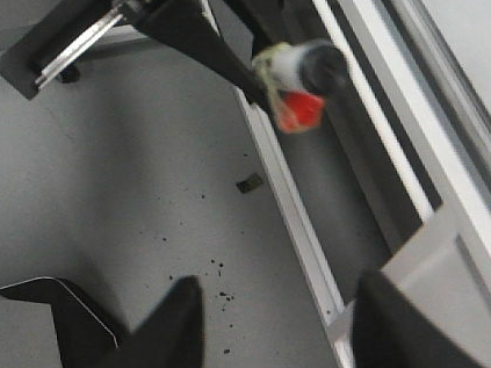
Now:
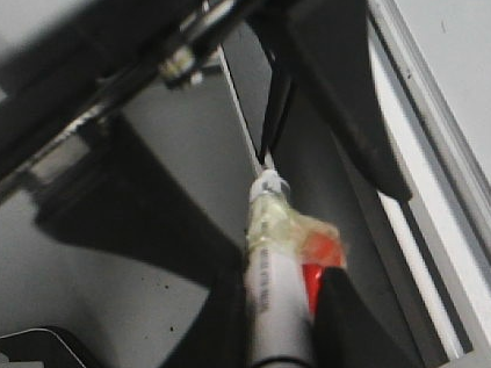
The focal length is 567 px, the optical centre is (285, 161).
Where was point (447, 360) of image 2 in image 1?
[422, 224]
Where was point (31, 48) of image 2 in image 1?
moved
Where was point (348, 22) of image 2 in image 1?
moved
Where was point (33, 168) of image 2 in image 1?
moved
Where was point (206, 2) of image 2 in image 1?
out of view
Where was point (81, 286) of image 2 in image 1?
[81, 241]
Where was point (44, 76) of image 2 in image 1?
moved
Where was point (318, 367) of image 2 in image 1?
on the gripper
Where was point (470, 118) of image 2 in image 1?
out of view
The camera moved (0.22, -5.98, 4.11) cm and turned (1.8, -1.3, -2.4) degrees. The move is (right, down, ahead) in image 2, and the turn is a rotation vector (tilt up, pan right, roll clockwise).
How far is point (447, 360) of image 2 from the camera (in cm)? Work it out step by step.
In image 1: (422, 224)
Lens distortion: small
With the camera's turn undone = (422, 224) rotated by (-1.8, 1.3, 2.4) degrees = (433, 249)
Parallax in y = 249 - 360 = -111 px
Pixels from centre = 249 - 161 = 88 px
Depth = (focal length × move down - pixels from centre × move ahead) / parallax = (567 × (-5.98) - 88 × 4.11) / (-111) = (-3390.66 - 361.68) / (-111) = -3752.34 / (-111) = 33.8 cm
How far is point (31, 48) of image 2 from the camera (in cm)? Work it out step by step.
In image 1: it moved, so can't triangulate
Estimated depth ≈ 11.7 cm
